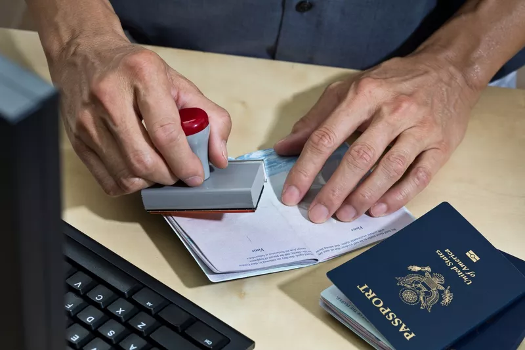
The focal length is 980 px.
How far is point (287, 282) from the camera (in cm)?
73.7
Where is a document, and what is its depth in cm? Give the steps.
Pixel: (277, 228)
Endpoints: (182, 240), (407, 211)
Size in the image = √((407 - 182)² + (240 - 211)²) = 227 px
Actual size ≈ 17.6 cm
Distance = focal length · actual size / size in the image = 980 · 17.6 / 227 = 76.0 cm
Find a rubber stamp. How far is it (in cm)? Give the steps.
Pixel: (216, 180)
Endpoints: (141, 192), (264, 177)
Size in the image = √((264 - 141)² + (192 - 177)²) = 124 px
Actual size ≈ 9.5 cm
Distance = focal length · actual size / size in the image = 980 · 9.5 / 124 = 75.1 cm
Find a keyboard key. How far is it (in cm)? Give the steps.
Pixel: (101, 268)
Endpoints: (65, 244), (136, 291)
Size in the image = √((136 - 65)² + (291 - 244)²) = 85 px
Actual size ≈ 5.9 cm
Distance = focal length · actual size / size in the image = 980 · 5.9 / 85 = 68.0 cm
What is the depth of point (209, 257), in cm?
73.0
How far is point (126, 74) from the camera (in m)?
0.749
